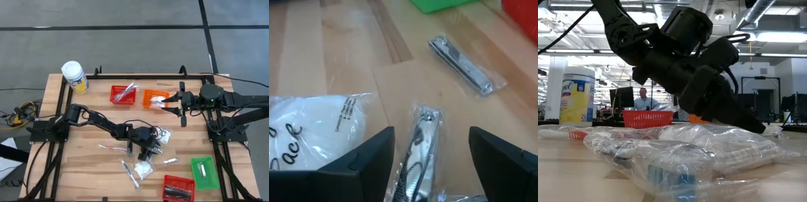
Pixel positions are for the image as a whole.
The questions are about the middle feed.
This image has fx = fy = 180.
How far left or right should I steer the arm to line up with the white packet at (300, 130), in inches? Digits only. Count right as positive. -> -3.4
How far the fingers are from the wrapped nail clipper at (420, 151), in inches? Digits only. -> 0.8
